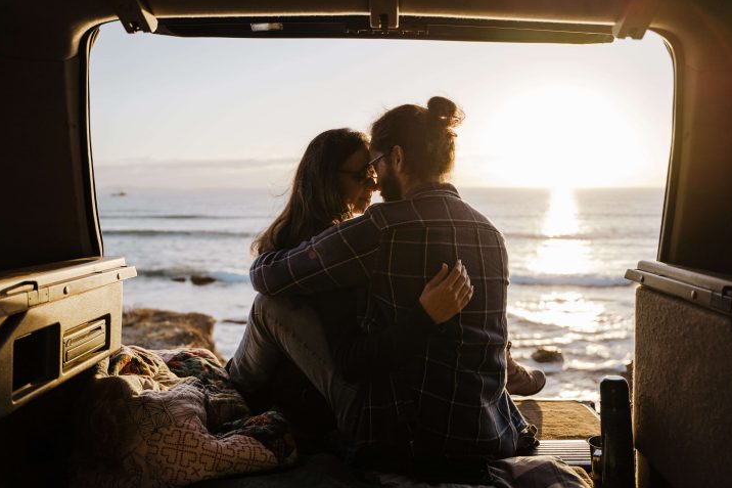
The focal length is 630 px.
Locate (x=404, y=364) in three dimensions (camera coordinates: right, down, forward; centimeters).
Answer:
(13, 42, 217)

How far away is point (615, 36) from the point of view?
225 cm

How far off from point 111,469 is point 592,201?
175 ft

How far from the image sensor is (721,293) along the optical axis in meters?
1.79

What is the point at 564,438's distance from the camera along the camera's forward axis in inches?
121

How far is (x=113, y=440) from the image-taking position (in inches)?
80.2

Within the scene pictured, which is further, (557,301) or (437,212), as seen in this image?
(557,301)

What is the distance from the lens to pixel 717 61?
7.21 feet

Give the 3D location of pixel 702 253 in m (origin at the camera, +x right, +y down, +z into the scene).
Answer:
(1.23, 0.03, 2.31)

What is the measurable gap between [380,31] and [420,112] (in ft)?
1.17

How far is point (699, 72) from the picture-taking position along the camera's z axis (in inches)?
88.4

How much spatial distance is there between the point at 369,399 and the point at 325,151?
3.36ft

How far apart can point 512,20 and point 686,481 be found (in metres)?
1.66

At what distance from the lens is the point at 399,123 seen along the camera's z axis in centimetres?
229

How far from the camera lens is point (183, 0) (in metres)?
2.19

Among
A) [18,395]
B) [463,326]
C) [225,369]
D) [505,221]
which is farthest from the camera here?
[505,221]

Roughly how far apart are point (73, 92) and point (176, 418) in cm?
127

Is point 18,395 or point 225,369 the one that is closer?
point 18,395

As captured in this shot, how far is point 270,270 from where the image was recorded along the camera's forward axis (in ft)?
7.89

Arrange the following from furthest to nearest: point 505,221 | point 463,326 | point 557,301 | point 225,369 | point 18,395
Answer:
point 505,221, point 557,301, point 225,369, point 463,326, point 18,395

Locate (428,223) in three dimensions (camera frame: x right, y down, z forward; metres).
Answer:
(0.21, -0.07, 2.16)

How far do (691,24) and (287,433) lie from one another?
201cm

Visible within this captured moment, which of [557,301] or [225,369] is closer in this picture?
[225,369]
